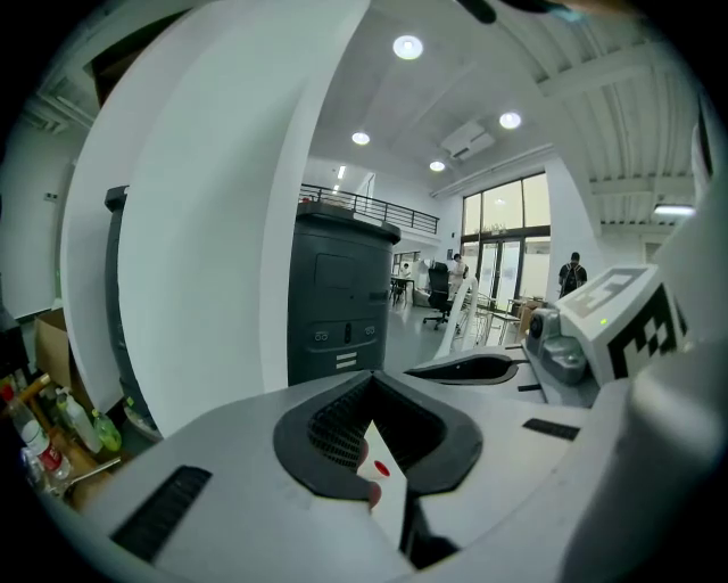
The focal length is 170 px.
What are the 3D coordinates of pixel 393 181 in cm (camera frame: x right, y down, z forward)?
(90.2, -378.6, 541.9)

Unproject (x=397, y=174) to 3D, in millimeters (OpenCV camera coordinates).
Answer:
(1044, -3961, 5243)

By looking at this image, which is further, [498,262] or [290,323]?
[498,262]

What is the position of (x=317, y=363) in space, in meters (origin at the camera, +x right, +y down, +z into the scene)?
(-0.198, 0.299, 0.640)

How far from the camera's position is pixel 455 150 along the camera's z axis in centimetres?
389.5

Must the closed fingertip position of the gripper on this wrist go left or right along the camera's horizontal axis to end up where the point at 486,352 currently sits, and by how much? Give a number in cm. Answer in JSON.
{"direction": "right", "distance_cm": 9.5}

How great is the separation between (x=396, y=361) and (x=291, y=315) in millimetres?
1478

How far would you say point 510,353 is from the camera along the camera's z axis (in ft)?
0.37

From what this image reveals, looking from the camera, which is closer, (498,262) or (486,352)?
(486,352)

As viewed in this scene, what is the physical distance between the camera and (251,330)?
15.4cm

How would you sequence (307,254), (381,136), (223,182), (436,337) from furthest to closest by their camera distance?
(381,136), (436,337), (307,254), (223,182)

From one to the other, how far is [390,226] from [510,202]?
5909 mm

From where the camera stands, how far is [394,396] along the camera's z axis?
0.08 metres

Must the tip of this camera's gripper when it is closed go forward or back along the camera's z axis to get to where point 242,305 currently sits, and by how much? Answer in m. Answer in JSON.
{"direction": "forward", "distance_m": 0.038}

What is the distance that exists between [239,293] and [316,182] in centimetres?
623.5

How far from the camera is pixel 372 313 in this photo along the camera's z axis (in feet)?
2.50

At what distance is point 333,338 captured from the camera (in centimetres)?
66.4

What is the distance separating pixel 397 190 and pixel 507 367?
654.7 cm

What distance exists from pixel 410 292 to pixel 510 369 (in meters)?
5.04

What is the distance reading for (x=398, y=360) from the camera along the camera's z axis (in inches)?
69.85

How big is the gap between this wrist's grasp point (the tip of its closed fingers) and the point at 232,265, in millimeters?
159

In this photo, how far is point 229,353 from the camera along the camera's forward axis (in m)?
0.15

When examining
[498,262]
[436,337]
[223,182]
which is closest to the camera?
[223,182]

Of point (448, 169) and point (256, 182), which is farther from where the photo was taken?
point (448, 169)

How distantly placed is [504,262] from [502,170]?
2.80 metres

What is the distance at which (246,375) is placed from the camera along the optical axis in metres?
0.16

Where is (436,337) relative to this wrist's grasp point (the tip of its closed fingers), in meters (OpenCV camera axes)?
(1.011, 0.664, 2.277)
